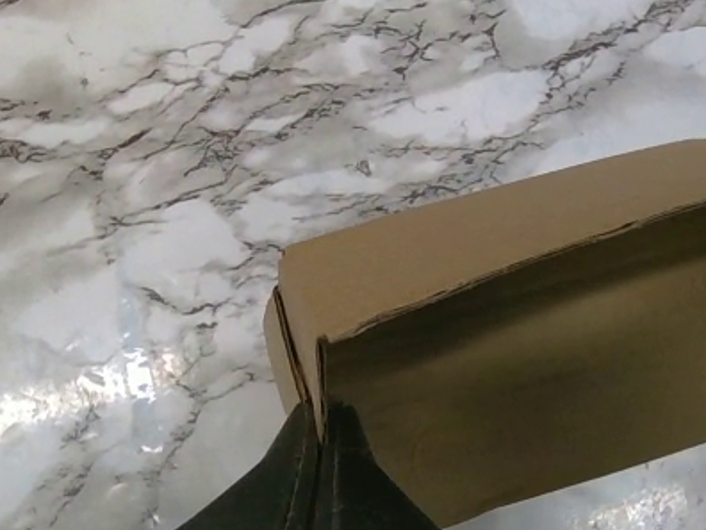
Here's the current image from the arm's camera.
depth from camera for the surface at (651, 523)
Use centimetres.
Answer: 25.6 centimetres
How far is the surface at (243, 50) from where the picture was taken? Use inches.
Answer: 10.9 inches
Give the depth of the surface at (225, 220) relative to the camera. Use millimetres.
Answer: 260 millimetres
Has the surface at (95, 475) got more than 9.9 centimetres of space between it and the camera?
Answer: yes
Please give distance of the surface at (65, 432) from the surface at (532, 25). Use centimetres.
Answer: 23.9 centimetres
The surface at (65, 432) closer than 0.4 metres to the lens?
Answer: yes
